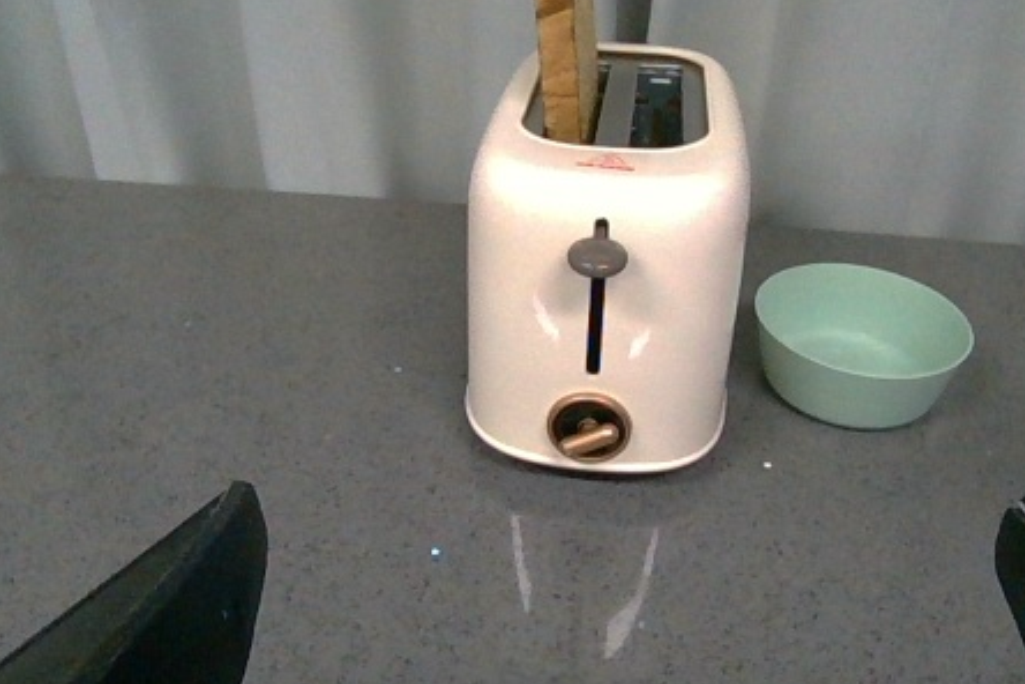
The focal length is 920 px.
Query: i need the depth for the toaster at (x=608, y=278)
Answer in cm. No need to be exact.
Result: From where the picture was taken, the toaster at (x=608, y=278) is about 39cm away.
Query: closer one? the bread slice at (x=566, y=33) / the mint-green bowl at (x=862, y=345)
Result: Weighing the bread slice at (x=566, y=33) against the mint-green bowl at (x=862, y=345) for camera distance, the nearer is the bread slice.
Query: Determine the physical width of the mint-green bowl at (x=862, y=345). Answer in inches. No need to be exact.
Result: A grasp on the mint-green bowl at (x=862, y=345) requires a jaw opening of about 4in.
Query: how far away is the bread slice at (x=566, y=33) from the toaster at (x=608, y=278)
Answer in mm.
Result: The distance separating the toaster at (x=608, y=278) and the bread slice at (x=566, y=33) is roughly 117mm.
